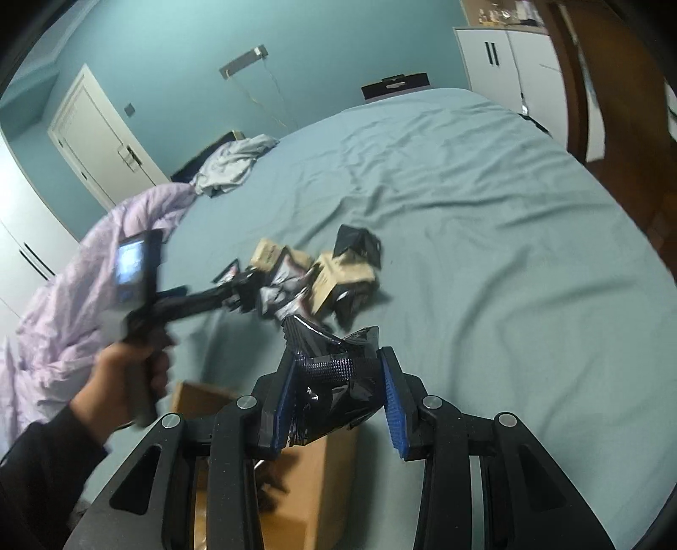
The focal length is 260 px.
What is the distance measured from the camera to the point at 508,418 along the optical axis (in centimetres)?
5.9

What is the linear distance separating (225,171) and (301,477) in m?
0.799

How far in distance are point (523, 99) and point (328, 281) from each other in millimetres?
1386

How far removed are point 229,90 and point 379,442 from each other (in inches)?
76.87

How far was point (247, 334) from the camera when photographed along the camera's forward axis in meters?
0.332

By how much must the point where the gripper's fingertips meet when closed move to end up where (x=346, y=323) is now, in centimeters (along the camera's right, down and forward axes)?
(0.7, 0.3, 15.4)

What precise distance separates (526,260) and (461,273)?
8.0 centimetres

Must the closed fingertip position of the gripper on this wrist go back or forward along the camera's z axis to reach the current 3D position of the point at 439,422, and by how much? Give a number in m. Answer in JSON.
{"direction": "back", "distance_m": 0.066}

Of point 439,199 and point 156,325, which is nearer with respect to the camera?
point 156,325

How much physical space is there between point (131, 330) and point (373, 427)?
0.239m

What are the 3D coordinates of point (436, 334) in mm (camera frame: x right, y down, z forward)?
(94, 45, 236)

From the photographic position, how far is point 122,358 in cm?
17.5

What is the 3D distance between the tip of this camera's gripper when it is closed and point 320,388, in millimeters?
28

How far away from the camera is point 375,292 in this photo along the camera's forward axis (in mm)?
293

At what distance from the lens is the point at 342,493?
0.550 ft

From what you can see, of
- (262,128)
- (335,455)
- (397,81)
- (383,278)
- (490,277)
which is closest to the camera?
(335,455)

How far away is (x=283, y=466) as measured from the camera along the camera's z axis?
8.51 inches

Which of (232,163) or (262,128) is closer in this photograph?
(232,163)

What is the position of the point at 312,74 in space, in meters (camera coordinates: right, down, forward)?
(-0.165, -1.338, 1.231)

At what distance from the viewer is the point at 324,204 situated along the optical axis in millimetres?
435

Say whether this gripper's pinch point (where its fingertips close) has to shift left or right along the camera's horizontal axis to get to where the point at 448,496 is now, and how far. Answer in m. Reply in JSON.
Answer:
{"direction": "right", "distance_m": 0.023}

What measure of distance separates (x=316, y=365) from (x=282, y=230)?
1.192ft

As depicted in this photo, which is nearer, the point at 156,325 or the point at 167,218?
the point at 156,325

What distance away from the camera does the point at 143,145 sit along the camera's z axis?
4.717ft

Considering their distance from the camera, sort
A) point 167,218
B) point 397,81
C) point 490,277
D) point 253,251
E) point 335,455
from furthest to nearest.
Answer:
point 397,81 > point 167,218 > point 253,251 > point 490,277 > point 335,455

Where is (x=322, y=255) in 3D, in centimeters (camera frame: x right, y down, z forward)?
(-2.1, -4.1, 33.6)

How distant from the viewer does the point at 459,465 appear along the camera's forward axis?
1.82 inches
